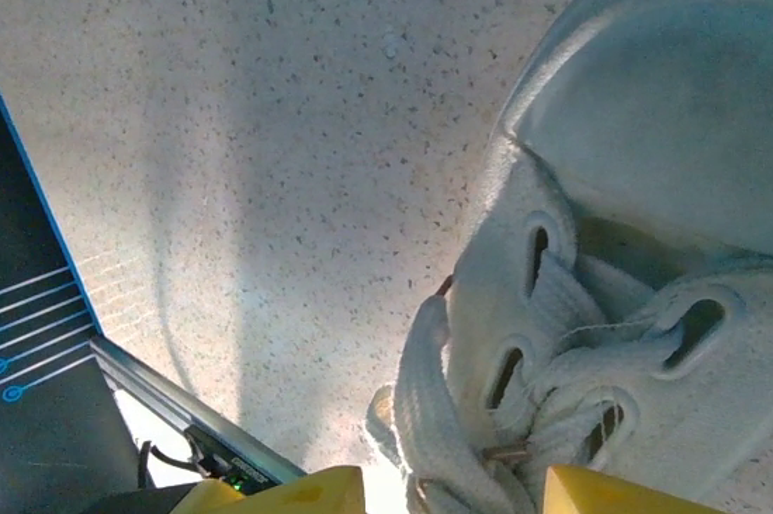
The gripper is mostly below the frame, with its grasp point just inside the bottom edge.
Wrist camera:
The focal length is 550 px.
Guess how far the sneaker at (697,157) is from the lens. Roughly is fine.

approx. 10 cm

Estimate the vertical offset, in the tool frame, from the end-effector axis to the sneaker at (697,157). Roughly is fine.

5 cm up

Figure out whether the sneaker at (697,157) lies left or right of the hand.

right

